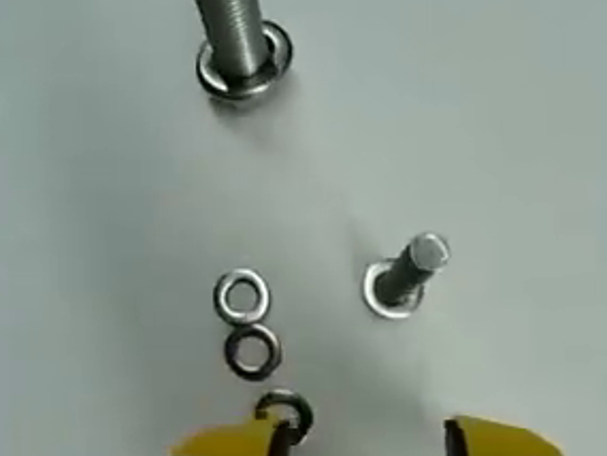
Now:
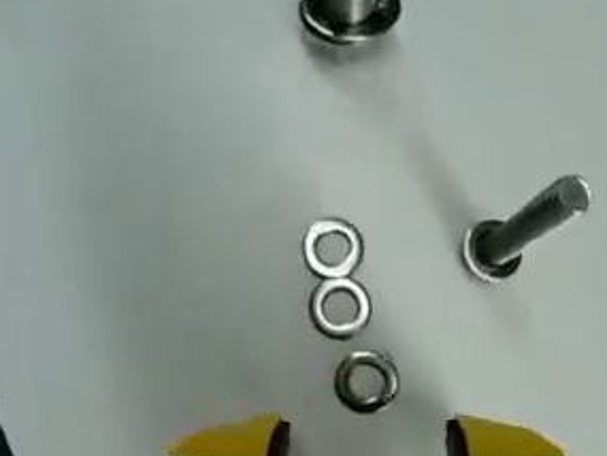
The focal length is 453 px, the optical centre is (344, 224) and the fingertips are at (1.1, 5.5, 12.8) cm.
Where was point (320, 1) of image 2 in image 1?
[214, 55]
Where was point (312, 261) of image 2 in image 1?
[224, 309]
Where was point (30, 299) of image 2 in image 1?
out of view
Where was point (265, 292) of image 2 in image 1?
[185, 339]
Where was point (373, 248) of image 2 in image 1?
[280, 294]
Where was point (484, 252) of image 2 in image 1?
[383, 292]
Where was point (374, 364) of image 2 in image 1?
[289, 401]
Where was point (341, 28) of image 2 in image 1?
[237, 81]
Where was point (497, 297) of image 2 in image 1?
[404, 330]
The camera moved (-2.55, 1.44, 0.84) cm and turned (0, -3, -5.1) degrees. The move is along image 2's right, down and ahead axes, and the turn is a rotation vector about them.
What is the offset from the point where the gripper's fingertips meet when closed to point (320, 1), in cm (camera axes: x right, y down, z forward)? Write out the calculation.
Same point in image 1: (214, 55)
Lens distortion: too large to triangulate
Depth by eye ≈ 14.8 cm
Right of the camera ≈ -0.9 cm
Down from the camera ≈ -8.0 cm
From the fingertips = (right, down, depth) - fingertips = (-0.9, -8.0, 14.8) - (1.1, 5.5, 12.8) = (-2.0, -13.5, 2.0) cm
Is that point where the fingertips would close? no
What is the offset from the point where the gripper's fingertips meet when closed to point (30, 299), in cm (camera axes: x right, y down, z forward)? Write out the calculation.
Same point in image 1: out of view, so can't triangulate
Depth by eye ≈ 13.7 cm
Right of the camera ≈ -11.7 cm
Down from the camera ≈ 2.8 cm
From the fingertips = (right, down, depth) - fingertips = (-11.7, 2.8, 13.7) - (1.1, 5.5, 12.8) = (-12.8, -2.7, 0.9) cm
Is that point where the fingertips would close? no
